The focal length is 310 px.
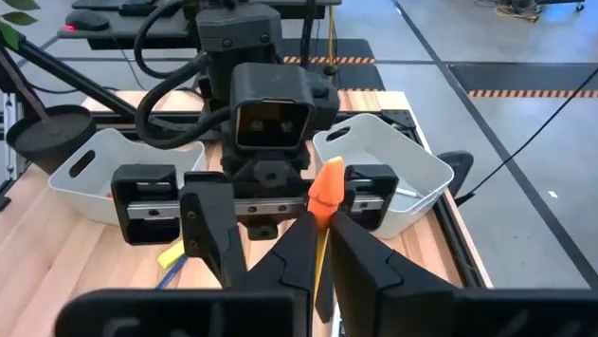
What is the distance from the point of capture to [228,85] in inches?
9.08

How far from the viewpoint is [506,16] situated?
3685 mm

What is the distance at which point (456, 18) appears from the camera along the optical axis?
3.633 metres

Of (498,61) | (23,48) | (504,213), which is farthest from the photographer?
(498,61)

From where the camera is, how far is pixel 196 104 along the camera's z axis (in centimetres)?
72.2

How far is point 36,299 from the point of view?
1.307 ft

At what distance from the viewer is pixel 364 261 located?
0.071 metres

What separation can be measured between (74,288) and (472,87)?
2.817m

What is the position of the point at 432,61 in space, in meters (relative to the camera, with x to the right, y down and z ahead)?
(1.241, -0.994, 2.845)

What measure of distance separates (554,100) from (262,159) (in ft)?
9.965

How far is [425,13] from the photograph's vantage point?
375.7 centimetres

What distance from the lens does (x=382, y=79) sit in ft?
8.475

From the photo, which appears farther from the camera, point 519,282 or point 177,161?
point 519,282

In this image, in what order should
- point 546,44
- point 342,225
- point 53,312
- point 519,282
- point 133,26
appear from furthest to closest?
point 546,44 > point 519,282 > point 133,26 > point 53,312 > point 342,225

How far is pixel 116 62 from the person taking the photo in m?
2.405

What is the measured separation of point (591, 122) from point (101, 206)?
9.866 feet

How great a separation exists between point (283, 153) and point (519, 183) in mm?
2023

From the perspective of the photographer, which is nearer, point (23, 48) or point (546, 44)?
point (23, 48)

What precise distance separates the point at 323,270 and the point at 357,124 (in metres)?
0.428

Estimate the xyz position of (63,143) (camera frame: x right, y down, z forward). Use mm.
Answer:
(-367, -38, 472)

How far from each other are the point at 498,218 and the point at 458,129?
0.745 metres

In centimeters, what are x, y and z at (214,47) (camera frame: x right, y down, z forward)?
(-5.7, -8.2, 20.8)

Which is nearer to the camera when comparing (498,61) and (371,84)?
(371,84)
